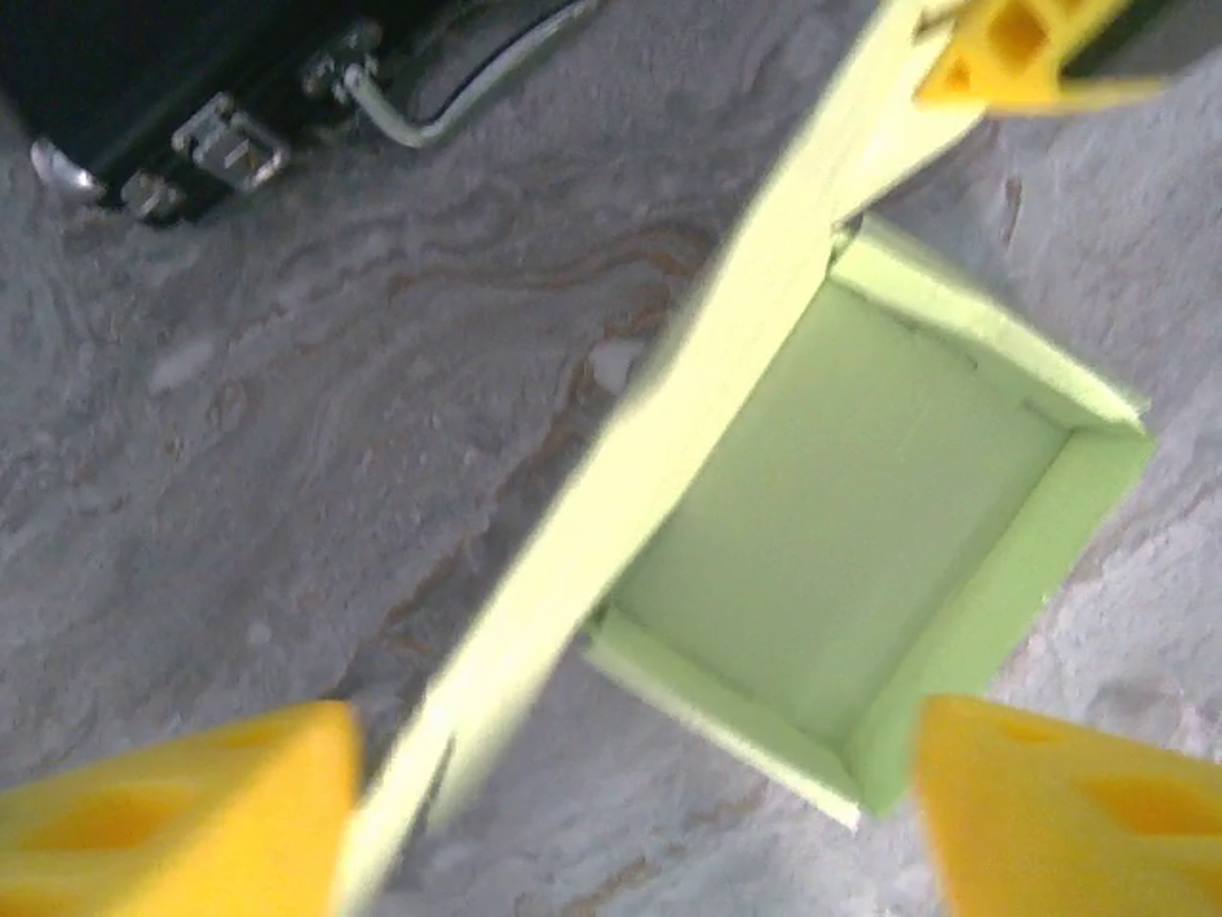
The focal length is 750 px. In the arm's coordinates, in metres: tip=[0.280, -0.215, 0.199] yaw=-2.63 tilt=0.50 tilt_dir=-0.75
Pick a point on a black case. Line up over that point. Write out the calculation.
Black case: at (163, 106)
Spot straight below the gripper: (713, 571)
Offset right in the image ≈ -0.171 m
Offset up in the image ≈ 0.155 m
Image right, in the arm's axes = (cos(yaw), sin(yaw)) = (cos(-2.63), sin(-2.63)) = (-0.872, -0.490)
Image up, in the arm's axes = (-sin(yaw), cos(yaw)) = (0.490, -0.872)
Move = offset right × image right + offset up × image up = -0.171 × (-0.872, -0.490) + 0.155 × (0.490, -0.872) = (0.225, -0.051) m
New position = tip + move = (0.280, -0.215) + (0.225, -0.051) = (0.505, -0.266) m
Distance to move = √(0.225² + (-0.051)²) = 0.231 m
Lined up before the move (within 0.02 m)? 0.231 ≥ 0.02, so no
